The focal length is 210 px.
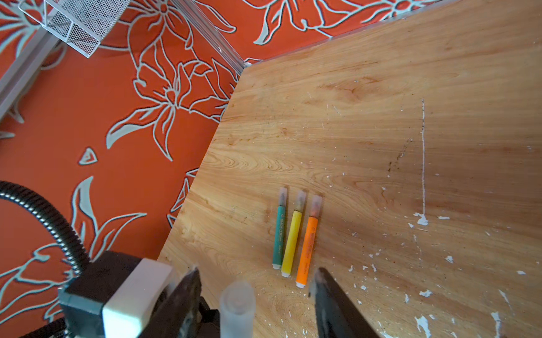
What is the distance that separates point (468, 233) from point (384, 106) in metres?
0.206

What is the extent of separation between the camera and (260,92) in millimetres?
612

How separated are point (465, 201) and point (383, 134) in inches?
5.16

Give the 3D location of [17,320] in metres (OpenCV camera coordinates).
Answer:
(-0.542, 0.305, 0.425)

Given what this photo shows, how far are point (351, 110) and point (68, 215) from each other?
0.662 metres

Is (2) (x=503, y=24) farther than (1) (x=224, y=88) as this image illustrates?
No

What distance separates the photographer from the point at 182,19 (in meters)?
0.605

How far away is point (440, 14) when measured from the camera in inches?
14.74

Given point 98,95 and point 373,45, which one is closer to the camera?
point 373,45

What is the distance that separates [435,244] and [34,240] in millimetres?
729

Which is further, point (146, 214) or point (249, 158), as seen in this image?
point (146, 214)

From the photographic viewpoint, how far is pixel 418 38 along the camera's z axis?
38.0 centimetres

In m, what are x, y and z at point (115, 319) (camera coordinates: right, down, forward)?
(-0.071, 0.064, 0.094)

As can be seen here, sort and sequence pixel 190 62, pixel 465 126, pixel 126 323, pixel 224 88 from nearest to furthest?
pixel 126 323, pixel 465 126, pixel 190 62, pixel 224 88

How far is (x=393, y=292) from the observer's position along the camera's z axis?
269 mm

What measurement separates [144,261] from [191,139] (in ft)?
1.975

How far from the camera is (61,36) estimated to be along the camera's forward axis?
0.393m

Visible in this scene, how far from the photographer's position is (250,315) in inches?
3.64

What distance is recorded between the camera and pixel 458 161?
0.282 metres

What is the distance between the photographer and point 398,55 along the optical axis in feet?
1.283

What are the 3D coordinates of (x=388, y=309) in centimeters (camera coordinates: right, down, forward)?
(13.8, 15.5, 26.6)

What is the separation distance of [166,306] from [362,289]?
0.284 m

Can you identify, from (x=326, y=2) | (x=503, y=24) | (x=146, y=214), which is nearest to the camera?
(x=503, y=24)
